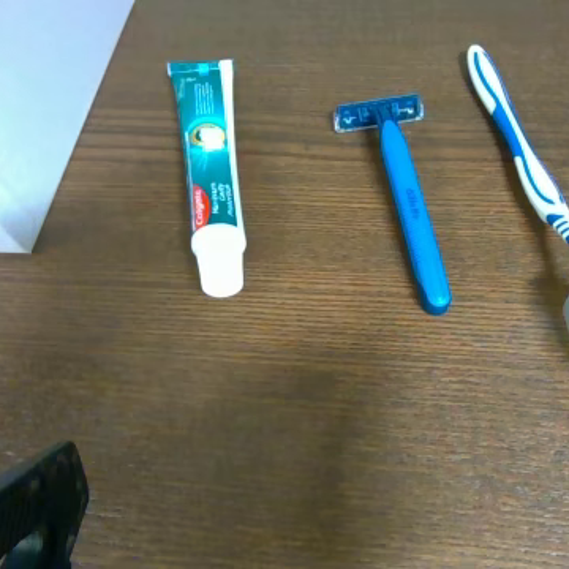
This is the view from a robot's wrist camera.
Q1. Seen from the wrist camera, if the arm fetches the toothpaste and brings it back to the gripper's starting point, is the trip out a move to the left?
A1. yes

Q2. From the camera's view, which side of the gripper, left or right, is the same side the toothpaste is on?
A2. left

